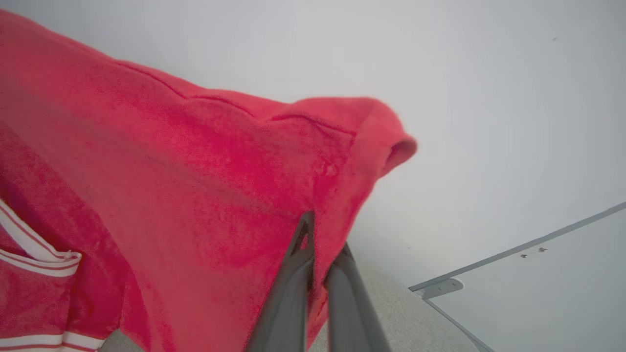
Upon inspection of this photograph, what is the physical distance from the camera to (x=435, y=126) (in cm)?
37.1
